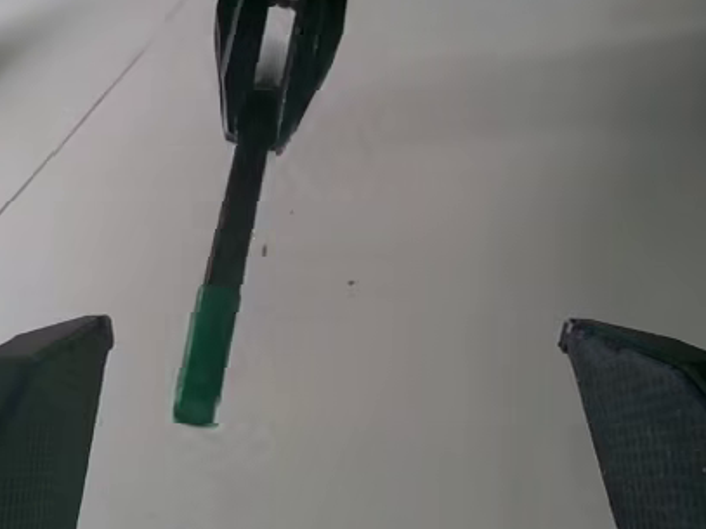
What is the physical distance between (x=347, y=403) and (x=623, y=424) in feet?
0.438

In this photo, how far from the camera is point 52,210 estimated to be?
0.350 metres

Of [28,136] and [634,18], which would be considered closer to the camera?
[634,18]

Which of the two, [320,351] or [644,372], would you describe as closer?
[644,372]

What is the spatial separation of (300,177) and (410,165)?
0.050 meters

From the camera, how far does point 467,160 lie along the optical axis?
0.957 feet

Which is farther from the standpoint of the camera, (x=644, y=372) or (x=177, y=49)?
(x=177, y=49)

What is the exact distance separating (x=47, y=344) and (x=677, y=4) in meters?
0.353

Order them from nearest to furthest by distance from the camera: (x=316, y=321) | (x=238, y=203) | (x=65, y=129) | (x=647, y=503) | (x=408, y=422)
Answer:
(x=647, y=503) < (x=238, y=203) < (x=408, y=422) < (x=316, y=321) < (x=65, y=129)

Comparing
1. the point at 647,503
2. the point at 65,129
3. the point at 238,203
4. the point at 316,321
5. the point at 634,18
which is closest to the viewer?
the point at 647,503

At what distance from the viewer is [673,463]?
7.9cm

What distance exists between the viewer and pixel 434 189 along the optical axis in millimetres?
283

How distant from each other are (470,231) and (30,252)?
21.4 cm

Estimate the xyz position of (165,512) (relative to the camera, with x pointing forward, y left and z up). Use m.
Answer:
(0.199, 0.057, -0.075)

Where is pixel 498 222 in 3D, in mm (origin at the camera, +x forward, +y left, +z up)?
(260, -53, 15)

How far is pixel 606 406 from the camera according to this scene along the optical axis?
0.094m

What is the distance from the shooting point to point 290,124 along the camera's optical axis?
0.611ft

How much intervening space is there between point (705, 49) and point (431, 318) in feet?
0.601

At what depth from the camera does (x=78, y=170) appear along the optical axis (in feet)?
1.235

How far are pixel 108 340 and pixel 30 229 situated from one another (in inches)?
10.97

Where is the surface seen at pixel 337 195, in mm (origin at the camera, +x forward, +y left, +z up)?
(297, 7, 30)

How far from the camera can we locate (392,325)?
0.774 feet

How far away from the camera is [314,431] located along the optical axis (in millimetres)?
211
